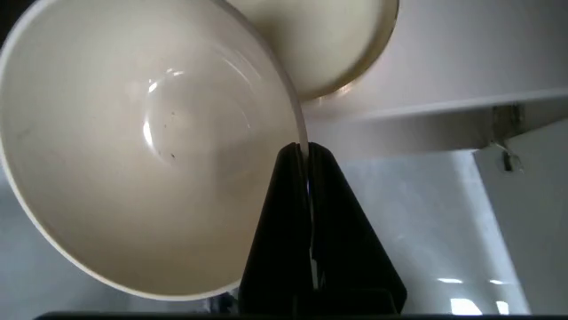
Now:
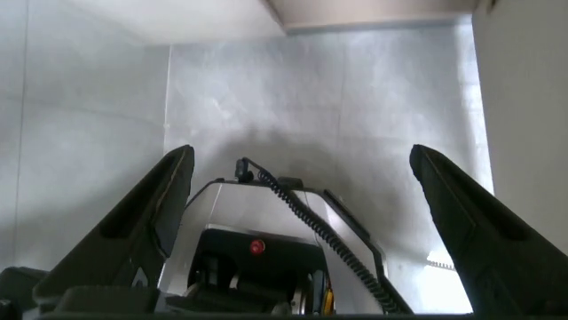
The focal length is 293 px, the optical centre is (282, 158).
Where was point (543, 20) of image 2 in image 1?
out of view
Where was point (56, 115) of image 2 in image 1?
out of view
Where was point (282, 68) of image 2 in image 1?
hidden
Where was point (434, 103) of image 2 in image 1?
[445, 237]
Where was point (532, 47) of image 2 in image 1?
out of view
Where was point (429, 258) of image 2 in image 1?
out of view
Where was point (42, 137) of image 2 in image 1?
out of view
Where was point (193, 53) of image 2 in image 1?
hidden
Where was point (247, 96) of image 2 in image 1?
hidden
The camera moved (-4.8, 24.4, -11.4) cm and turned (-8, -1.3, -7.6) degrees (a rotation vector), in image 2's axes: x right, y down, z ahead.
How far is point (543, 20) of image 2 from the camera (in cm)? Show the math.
Match in image 1: out of view, so can't triangulate
Depth by eye ≈ 32.2 cm
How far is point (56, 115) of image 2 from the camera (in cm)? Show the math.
Match in image 1: out of view, so can't triangulate
Depth by eye ≈ 63.7 cm
